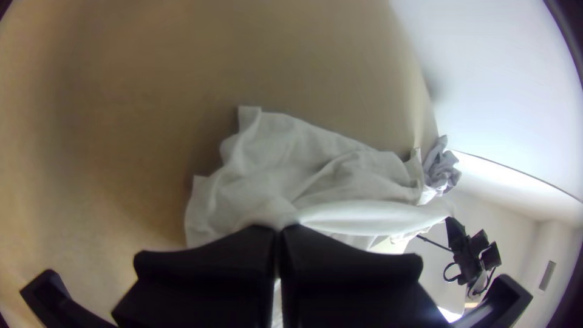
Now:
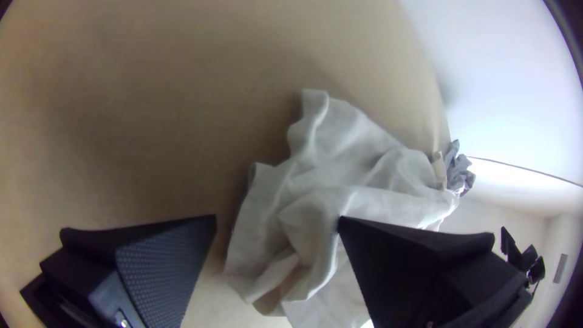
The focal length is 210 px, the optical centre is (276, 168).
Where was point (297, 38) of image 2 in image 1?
[245, 50]
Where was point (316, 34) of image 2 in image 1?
[267, 43]
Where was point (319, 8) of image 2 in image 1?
[274, 15]
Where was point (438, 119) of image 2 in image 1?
[422, 115]
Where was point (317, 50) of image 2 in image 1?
[267, 59]
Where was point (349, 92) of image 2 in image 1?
[302, 96]
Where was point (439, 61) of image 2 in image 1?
[430, 57]
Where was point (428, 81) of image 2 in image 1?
[411, 78]
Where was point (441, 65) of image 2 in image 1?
[431, 60]
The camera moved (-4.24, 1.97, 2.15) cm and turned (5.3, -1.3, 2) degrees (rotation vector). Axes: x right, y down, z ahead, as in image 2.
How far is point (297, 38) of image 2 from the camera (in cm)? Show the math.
Same point in image 1: (245, 50)
Lens distortion: too large to triangulate
Estimated depth ≈ 14.2 cm
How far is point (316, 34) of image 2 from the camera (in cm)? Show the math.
Same point in image 1: (267, 43)
Lens distortion: too large to triangulate
Estimated depth ≈ 15.2 cm
